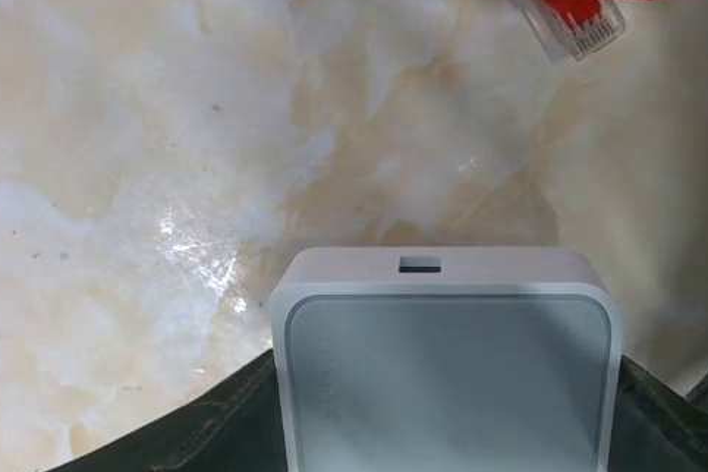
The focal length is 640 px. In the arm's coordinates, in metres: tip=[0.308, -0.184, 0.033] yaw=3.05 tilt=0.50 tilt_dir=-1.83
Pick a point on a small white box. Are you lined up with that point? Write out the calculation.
Small white box: at (450, 343)
Where the gripper would land: (445, 370)
Gap right in the picture ≈ -0.001 m
Gap up in the picture ≈ 0.018 m
Picture right, in the arm's axes = (cos(yaw), sin(yaw)) = (cos(3.05), sin(3.05)) = (-0.996, 0.091)
Picture up, in the arm's axes = (-sin(yaw), cos(yaw)) = (-0.091, -0.996)
Move = gap right × picture right + gap up × picture up = -0.001 × (-0.996, 0.091) + 0.018 × (-0.091, -0.996) = (-0.001, -0.018) m
Goal = tip + move = (0.308, -0.184) + (-0.001, -0.018) = (0.307, -0.202) m
Length of the move = √((-0.001)² + (-0.018)²) = 0.018 m
Lined up (within 0.02 m)? 0.018 < 0.02, so yes
